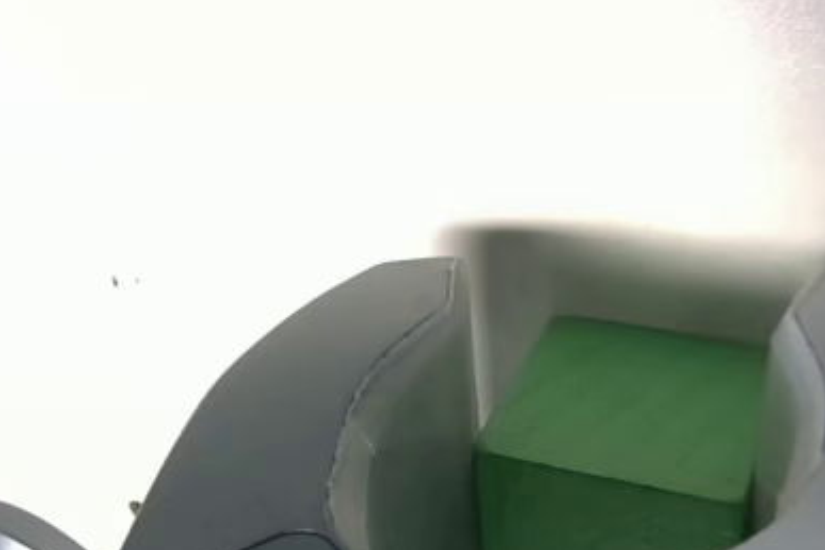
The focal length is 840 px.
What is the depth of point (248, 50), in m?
0.151
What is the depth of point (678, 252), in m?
0.137
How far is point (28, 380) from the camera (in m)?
0.242
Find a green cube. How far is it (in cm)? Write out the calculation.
Position in the image: (632, 448)
Opposite edges: (477, 450), (750, 481)
Span in pixels = sqrt((750 - 477)^2 + (481 - 450)^2) = 275 px
Real span: about 3.8 cm
Distance = focal length * real span / span in pixels = 840 * 3.8 / 275 = 11.6 cm
